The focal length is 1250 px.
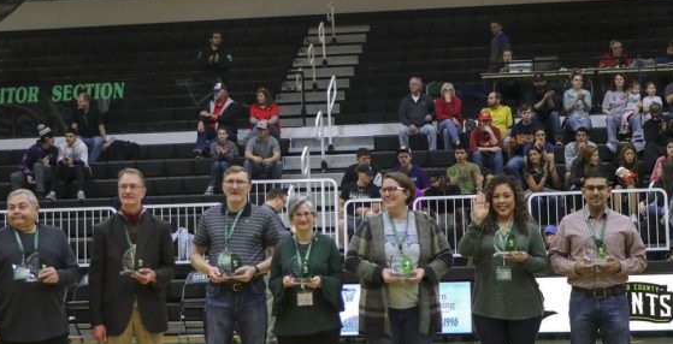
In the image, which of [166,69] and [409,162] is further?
[166,69]

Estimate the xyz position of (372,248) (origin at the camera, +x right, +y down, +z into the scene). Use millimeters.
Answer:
(229, 484, 7922)

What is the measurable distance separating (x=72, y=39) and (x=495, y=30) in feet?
29.4

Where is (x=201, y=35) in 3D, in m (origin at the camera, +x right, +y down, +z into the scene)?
(-2.67, -2.70, 24.91)

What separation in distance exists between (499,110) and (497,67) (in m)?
1.79

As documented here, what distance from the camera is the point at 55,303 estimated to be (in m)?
7.85

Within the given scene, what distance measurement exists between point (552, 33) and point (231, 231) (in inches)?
611

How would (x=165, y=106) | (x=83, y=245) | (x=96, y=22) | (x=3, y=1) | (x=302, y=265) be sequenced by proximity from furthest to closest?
(x=96, y=22) > (x=165, y=106) > (x=83, y=245) > (x=3, y=1) > (x=302, y=265)

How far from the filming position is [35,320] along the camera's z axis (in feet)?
25.4

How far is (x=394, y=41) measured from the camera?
2343 cm

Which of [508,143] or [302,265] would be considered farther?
[508,143]

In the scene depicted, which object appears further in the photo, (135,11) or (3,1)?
(135,11)

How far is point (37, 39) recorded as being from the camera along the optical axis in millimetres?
25242

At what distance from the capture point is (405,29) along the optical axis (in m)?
24.0

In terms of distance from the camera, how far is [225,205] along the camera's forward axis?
8.35m

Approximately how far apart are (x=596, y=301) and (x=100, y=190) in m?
12.0

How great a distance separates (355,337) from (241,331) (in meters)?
6.64

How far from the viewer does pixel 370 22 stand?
24.6 meters

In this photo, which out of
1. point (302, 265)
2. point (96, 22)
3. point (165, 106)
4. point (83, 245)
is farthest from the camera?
point (96, 22)

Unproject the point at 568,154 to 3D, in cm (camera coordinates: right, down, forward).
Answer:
(314, -24, 1690)

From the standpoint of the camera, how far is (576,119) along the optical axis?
17984 mm

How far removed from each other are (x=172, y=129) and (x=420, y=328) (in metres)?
13.1

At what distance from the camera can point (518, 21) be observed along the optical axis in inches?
924
